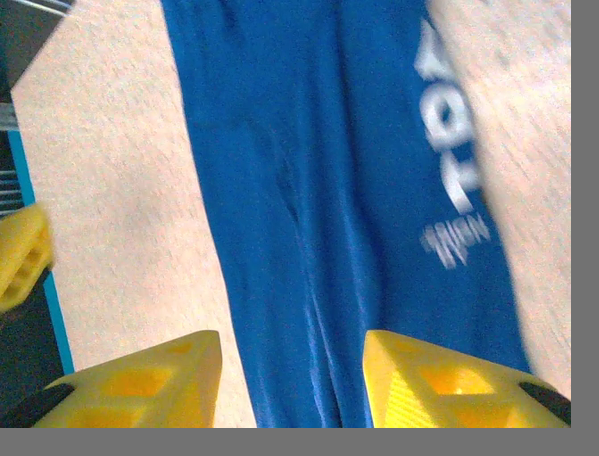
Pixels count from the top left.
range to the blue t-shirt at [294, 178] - 24.7 cm
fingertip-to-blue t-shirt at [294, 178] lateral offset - right: 0.3 cm
